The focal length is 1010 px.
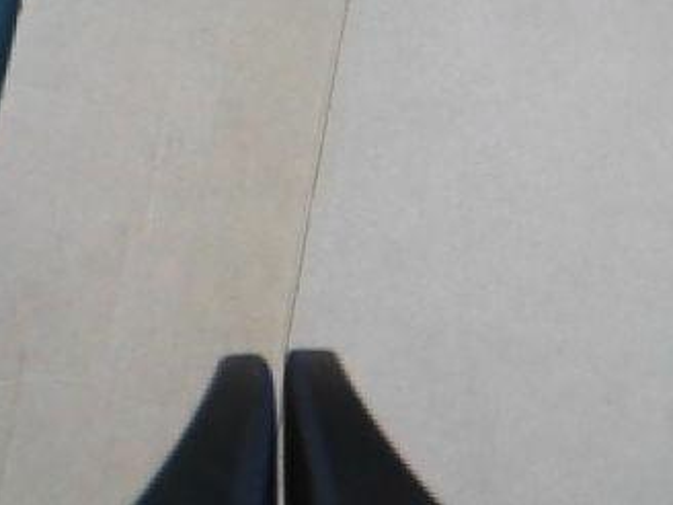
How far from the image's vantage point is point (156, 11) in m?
0.275

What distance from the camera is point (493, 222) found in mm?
318

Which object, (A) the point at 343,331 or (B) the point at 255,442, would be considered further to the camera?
(A) the point at 343,331

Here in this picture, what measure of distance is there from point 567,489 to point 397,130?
4.91 inches

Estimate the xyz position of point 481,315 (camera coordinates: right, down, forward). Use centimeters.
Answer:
(4.4, 1.9, 31.8)

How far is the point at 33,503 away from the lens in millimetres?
269

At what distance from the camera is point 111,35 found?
271 millimetres

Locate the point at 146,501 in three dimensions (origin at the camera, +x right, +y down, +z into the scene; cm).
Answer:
(-1.6, 2.1, 8.6)

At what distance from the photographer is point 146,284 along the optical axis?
0.912ft

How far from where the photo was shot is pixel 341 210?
29.9 centimetres

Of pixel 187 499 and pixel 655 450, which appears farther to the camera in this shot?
pixel 655 450

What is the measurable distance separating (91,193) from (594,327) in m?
0.165

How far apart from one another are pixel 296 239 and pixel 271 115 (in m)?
0.036

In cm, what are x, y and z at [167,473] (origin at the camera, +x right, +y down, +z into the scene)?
(-1.5, 1.9, 9.0)

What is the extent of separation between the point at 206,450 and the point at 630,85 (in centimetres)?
27.2

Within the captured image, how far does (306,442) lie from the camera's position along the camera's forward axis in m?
0.096

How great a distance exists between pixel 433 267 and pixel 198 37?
0.325 feet

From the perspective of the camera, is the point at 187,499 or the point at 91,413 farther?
the point at 91,413

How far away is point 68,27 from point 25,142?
0.109ft

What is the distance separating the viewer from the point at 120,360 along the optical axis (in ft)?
0.906

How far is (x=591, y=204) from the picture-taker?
331mm
